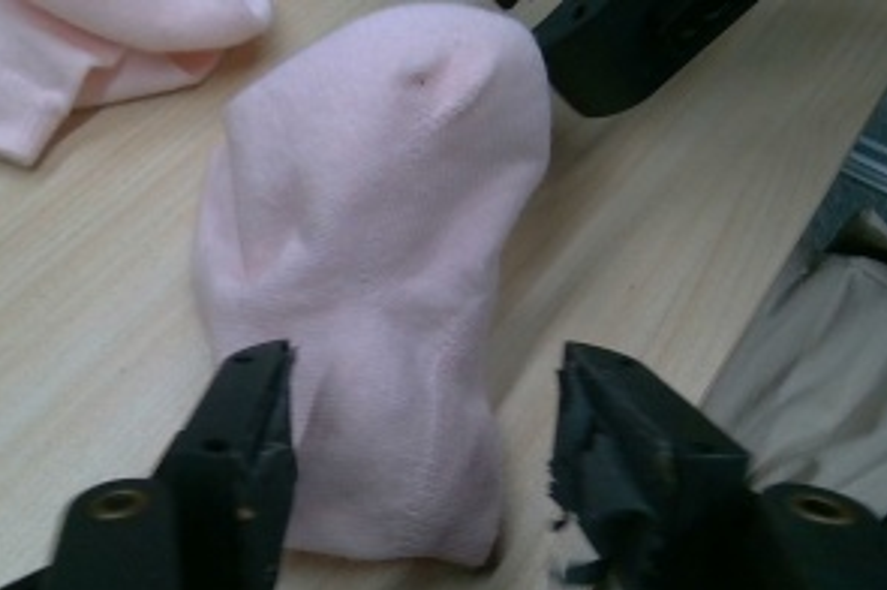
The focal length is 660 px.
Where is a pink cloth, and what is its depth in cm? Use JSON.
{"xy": [380, 161], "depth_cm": 10.5}
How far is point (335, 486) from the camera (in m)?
0.108
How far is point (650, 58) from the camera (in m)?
0.134
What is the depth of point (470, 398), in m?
0.119
